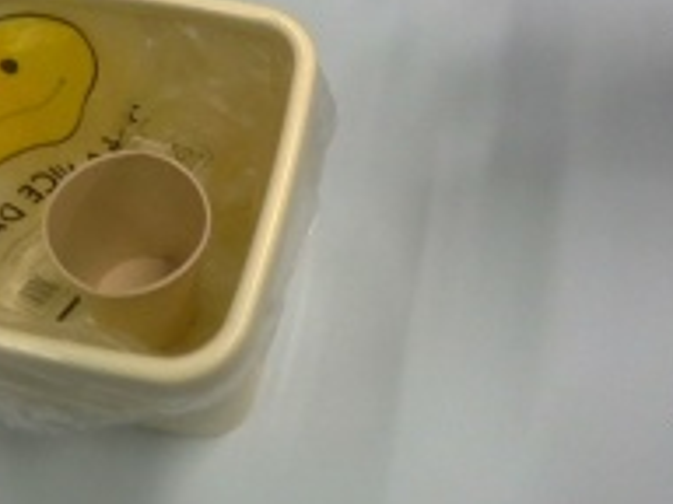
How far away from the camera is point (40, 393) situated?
0.277 m

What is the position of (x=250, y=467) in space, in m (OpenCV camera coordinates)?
(-0.043, 0.105, 0.370)

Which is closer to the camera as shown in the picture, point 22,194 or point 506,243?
point 22,194

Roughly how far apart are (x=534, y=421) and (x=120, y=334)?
20.6 cm

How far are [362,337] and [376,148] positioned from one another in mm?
114

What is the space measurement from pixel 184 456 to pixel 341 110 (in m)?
0.217

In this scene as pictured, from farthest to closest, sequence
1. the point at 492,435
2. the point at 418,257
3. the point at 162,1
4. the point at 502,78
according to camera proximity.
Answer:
the point at 502,78
the point at 418,257
the point at 492,435
the point at 162,1

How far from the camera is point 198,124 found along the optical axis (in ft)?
1.205

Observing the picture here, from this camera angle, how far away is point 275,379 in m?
0.388

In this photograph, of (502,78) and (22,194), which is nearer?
(22,194)

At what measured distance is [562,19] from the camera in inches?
19.17

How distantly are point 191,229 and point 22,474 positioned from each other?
0.148m

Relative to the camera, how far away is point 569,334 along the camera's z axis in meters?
0.407

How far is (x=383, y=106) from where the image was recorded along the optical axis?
456 millimetres

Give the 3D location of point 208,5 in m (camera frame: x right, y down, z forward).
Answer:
(-0.051, -0.099, 0.296)

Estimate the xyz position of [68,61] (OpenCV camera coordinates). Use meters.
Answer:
(-0.121, -0.086, 0.329)

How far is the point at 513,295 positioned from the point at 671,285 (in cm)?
8.3

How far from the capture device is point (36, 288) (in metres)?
0.381

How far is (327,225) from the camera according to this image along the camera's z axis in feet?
1.388

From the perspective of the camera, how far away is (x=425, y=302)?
408mm

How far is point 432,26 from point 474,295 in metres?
0.179

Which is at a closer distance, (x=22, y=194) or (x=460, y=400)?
(x=22, y=194)

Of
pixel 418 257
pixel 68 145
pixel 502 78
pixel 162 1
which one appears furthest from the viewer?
pixel 502 78
